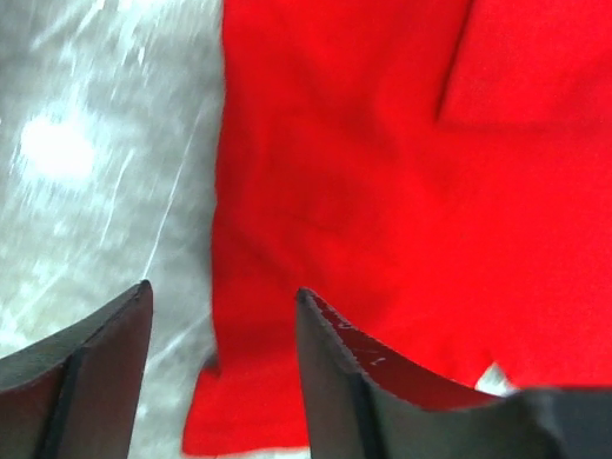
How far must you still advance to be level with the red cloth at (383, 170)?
7.8 cm along the approach axis.

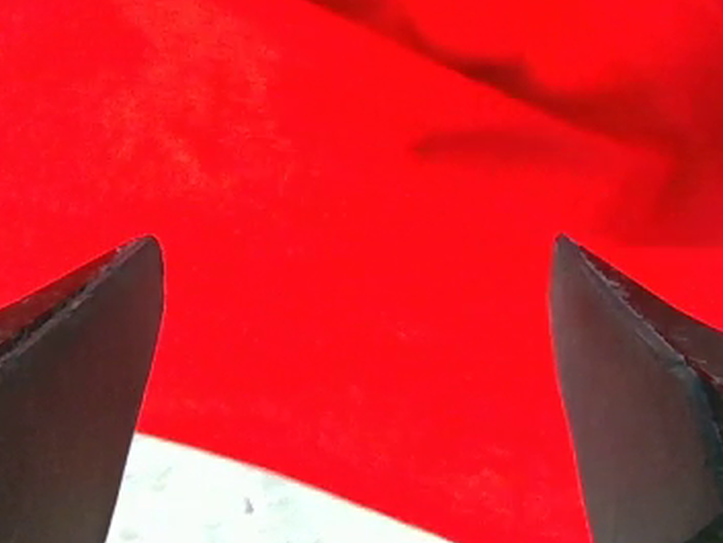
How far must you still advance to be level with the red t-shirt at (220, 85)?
5.5 cm along the approach axis.

